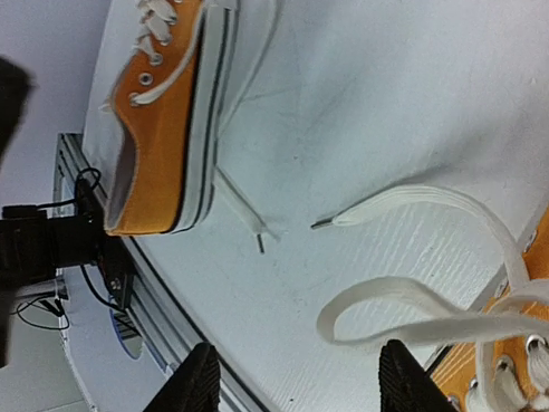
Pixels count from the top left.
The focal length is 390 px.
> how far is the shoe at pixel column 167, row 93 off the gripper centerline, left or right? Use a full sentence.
The horizontal offset in the image from the tool tip to the shoe at pixel column 167, row 93 is 9.5 cm to the left.
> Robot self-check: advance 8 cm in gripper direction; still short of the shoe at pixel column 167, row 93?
Yes.
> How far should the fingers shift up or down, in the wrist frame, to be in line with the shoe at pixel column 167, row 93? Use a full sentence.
The gripper-frame vertical offset from the gripper line to the shoe at pixel column 167, row 93 comes out to 1.7 cm up.
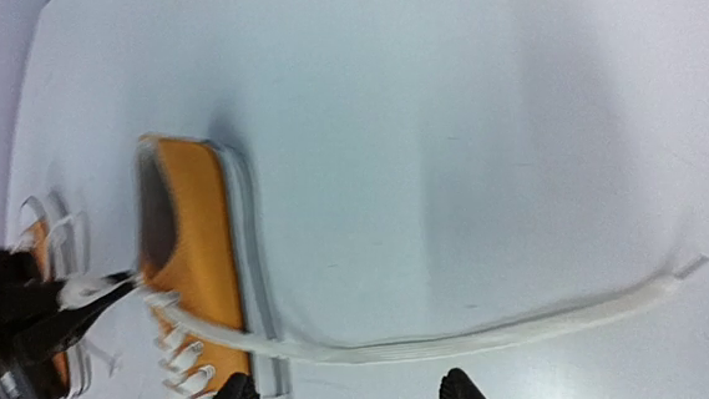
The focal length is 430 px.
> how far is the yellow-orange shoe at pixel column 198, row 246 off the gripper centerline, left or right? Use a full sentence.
The horizontal offset in the image from the tool tip to the yellow-orange shoe at pixel column 198, row 246 is 9.2 cm to the left.
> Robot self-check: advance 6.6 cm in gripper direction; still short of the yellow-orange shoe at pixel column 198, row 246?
Yes.
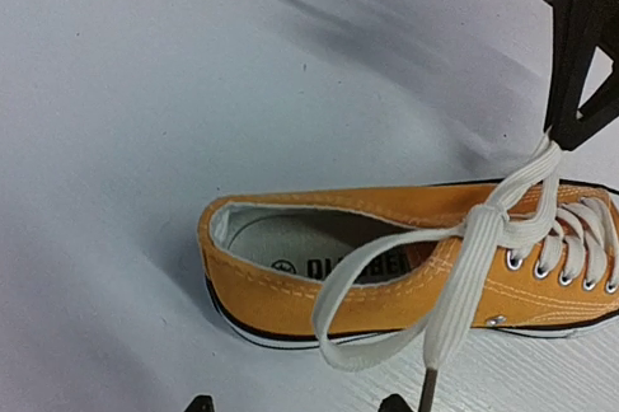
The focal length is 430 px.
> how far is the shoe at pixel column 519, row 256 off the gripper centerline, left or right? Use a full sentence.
The horizontal offset in the image from the tool tip to the shoe is 8.3 cm to the right.
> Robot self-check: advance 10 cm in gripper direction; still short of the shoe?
No.
